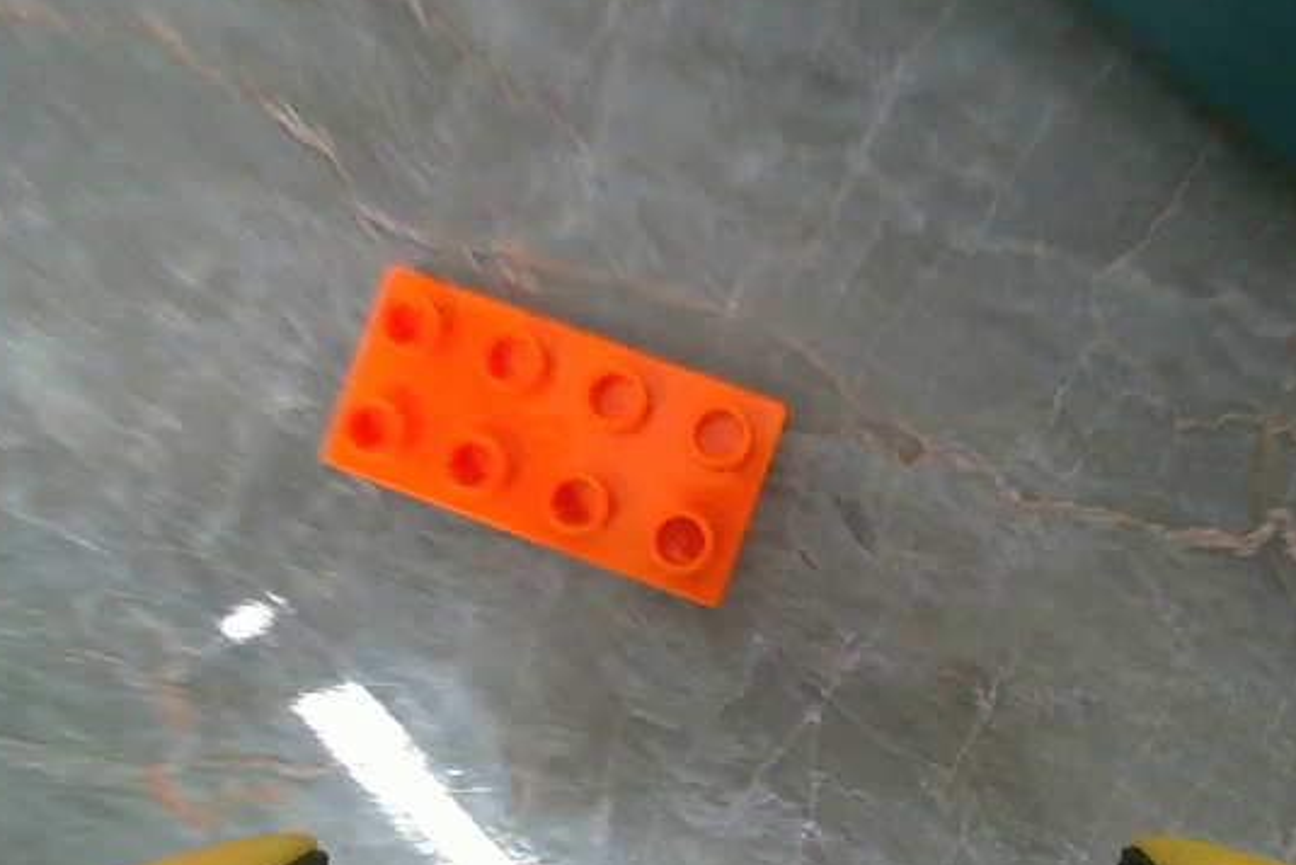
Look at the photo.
I'd like to know the width of the orange brick.
Answer: 3.1 cm
What distance separates the orange brick from the camera?
Answer: 13.9 cm
Along its longest axis, how long is the orange brick?
Answer: 6.3 cm
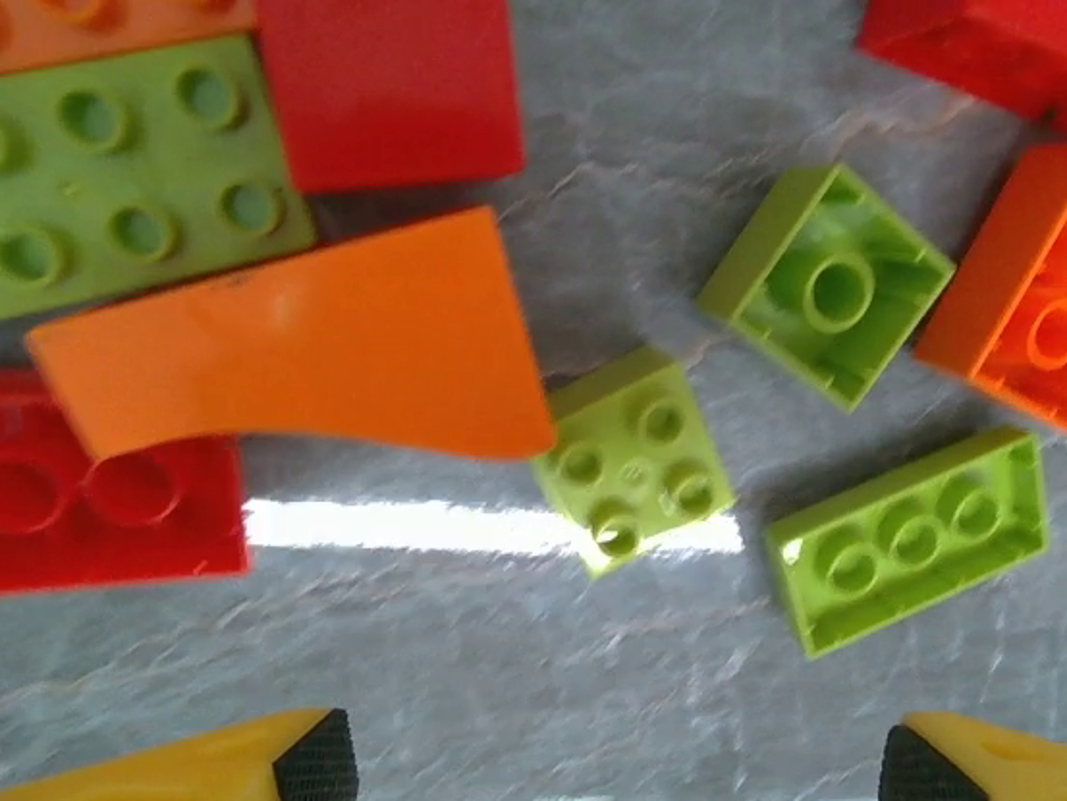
I'd like to know the width of the small lime green square brick at (631, 471).
Answer: 3.1 cm
What distance separates the small lime green square brick at (631, 471) from the camera?
Answer: 13.9 cm
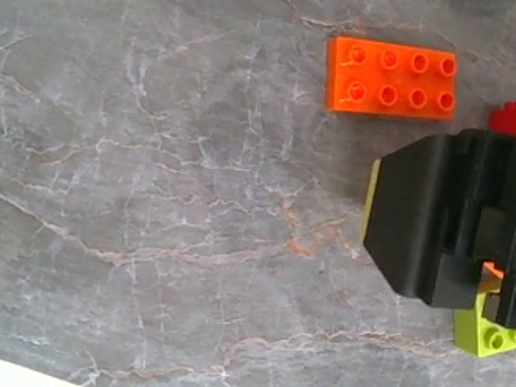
What distance separates the lime green brick at (480, 337) from the camera?
Answer: 29.9 cm
